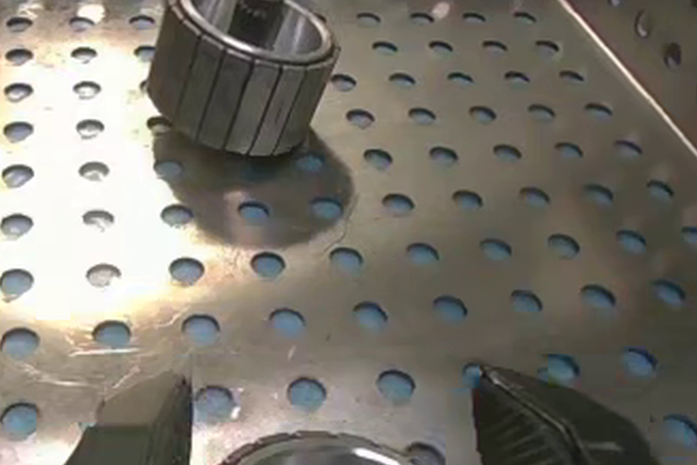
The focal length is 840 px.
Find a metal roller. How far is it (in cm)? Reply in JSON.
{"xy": [244, 62], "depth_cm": 15.7}
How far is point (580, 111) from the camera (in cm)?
19.9
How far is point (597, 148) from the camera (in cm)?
19.0
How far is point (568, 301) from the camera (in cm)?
15.6
